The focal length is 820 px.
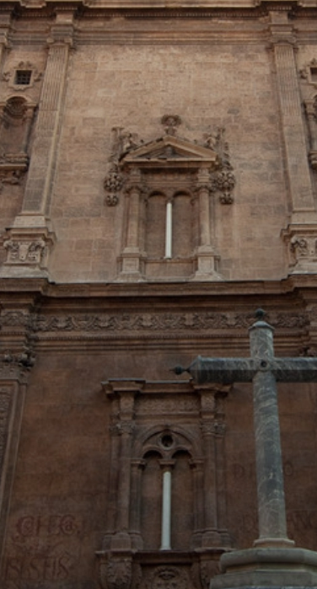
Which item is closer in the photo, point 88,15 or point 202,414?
point 202,414

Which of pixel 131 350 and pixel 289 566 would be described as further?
pixel 131 350

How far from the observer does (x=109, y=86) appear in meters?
21.6

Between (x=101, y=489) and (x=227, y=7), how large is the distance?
14290 millimetres

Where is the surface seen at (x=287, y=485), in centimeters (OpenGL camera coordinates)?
(238, -350, -1533)

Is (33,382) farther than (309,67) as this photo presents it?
No

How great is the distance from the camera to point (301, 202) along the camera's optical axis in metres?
18.9

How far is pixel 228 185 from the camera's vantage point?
19505mm

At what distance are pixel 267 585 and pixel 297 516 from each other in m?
7.17

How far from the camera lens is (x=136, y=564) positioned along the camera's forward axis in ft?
48.8

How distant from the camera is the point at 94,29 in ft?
75.2

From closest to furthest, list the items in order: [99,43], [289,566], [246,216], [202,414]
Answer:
[289,566]
[202,414]
[246,216]
[99,43]

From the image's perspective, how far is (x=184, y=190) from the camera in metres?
19.6

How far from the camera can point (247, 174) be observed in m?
19.8

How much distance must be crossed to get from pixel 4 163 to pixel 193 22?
7.25 meters

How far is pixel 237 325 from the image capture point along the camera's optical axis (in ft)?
56.4

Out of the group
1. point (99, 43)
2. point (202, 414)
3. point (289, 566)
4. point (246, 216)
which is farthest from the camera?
point (99, 43)

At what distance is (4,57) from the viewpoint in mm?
22306

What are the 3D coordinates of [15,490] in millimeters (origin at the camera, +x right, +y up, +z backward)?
(-2654, -3634, -15684)

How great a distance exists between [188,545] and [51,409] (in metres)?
3.71

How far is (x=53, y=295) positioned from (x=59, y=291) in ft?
0.53

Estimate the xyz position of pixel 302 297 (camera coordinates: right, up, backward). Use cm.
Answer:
(302, -7, -1717)

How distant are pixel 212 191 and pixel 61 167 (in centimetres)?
382
